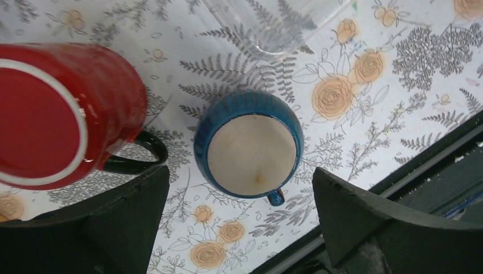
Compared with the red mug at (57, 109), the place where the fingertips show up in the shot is lower.
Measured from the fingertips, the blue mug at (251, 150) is 1 inch away.
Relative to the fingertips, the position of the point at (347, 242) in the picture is lower.
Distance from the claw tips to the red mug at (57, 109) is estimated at 4 inches.
